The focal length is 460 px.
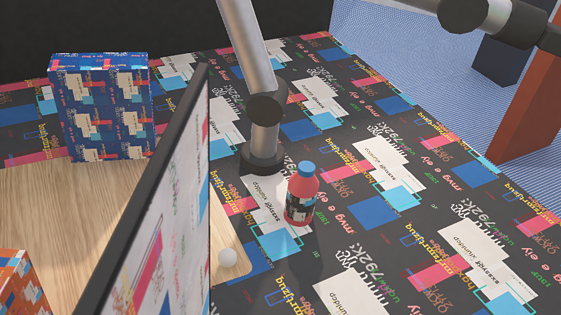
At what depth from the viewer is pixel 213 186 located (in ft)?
3.014

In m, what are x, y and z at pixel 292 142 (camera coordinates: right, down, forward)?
(0.028, -0.033, 1.047)

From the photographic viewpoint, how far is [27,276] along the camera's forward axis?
1.893 feet

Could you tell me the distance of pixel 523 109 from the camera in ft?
6.687

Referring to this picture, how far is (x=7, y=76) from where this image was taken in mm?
1106

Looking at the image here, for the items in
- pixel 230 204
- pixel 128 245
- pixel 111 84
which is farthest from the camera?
pixel 230 204

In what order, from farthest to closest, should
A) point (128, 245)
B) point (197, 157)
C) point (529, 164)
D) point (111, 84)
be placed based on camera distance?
point (529, 164)
point (111, 84)
point (197, 157)
point (128, 245)

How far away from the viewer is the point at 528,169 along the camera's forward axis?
2245 millimetres

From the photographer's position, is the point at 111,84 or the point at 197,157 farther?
the point at 111,84

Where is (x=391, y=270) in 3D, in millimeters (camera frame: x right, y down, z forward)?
(193, 197, 805)

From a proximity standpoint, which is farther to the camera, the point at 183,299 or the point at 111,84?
the point at 111,84

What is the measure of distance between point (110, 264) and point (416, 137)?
99.3 cm

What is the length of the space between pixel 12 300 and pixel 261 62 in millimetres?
512

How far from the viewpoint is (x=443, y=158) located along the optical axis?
1056mm

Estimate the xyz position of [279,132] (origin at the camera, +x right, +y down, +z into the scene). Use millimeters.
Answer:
(-2, -58, 1072)

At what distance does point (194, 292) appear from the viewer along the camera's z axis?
41.8 centimetres

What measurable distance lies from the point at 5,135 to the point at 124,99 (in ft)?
1.033

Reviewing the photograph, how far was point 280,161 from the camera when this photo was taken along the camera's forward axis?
946 mm

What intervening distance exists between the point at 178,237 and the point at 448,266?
642 millimetres

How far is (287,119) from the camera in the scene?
1.112 m

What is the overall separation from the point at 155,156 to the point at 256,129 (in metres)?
0.648

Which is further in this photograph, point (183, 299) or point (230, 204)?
point (230, 204)

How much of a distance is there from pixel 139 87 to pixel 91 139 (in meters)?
0.151
